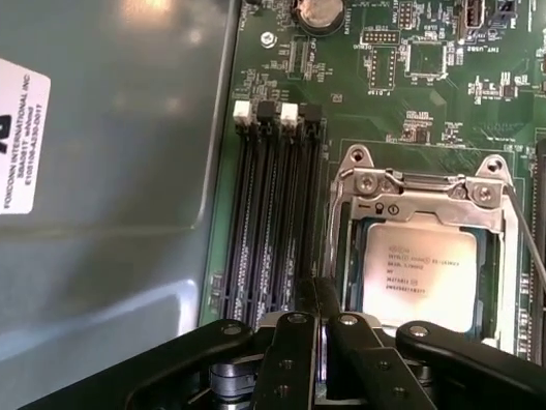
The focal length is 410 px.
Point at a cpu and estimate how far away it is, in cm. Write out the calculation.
Pixel: (417, 270)
Edges: (363, 271), (476, 280)
Apparent size = √((476 − 363)² + (280 − 271)²) = 113 px
Real size ≈ 4.3 cm
Distance from the camera = focal length × real size ÷ apparent size = 410 × 4.3 ÷ 113 = 15.6 cm
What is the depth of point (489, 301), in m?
0.158
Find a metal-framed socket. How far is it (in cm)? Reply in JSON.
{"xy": [357, 184], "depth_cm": 17.1}
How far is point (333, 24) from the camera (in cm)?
18.4
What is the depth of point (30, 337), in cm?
9.3
